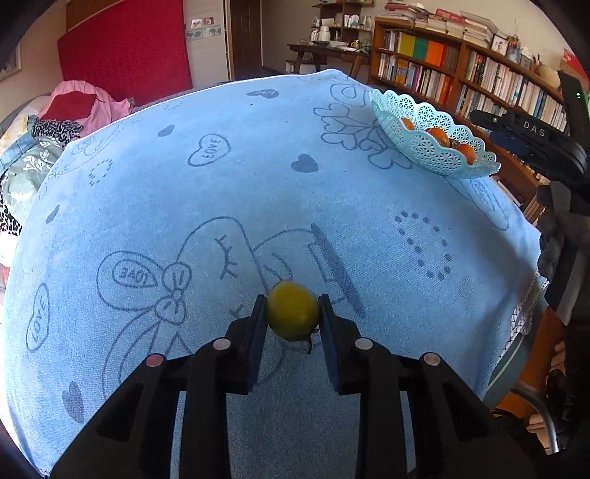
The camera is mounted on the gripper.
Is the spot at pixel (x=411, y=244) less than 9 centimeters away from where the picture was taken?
no
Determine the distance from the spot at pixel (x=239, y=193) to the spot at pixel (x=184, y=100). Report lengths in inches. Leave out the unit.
15.5
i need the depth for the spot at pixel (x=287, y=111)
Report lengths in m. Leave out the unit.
0.334
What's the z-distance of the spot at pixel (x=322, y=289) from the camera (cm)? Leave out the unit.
16.4
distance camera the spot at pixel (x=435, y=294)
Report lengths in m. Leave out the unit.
0.161
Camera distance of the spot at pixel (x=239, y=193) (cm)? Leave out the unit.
21.7
